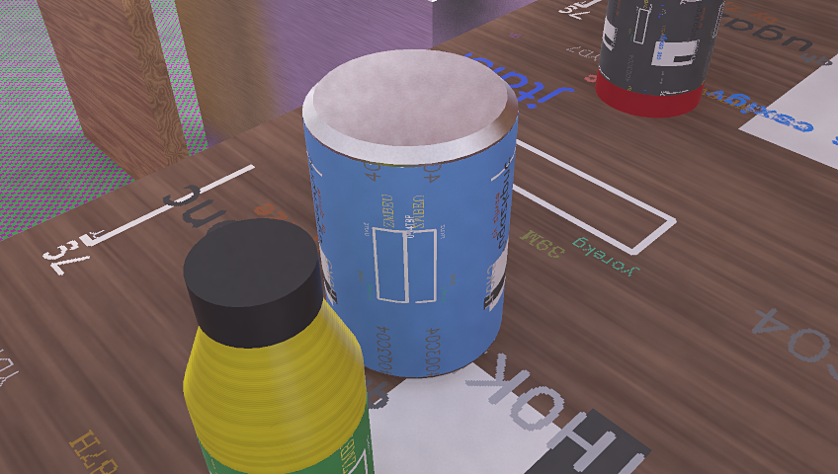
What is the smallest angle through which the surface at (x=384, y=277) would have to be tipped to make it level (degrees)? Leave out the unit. 90
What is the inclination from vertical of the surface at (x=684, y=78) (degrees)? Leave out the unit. 0
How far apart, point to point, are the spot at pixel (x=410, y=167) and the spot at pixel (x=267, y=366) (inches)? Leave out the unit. 3.3
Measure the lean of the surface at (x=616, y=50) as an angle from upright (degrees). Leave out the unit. 0
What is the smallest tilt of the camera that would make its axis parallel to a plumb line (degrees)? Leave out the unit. 50
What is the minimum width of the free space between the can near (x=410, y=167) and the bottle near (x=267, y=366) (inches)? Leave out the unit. 1.8
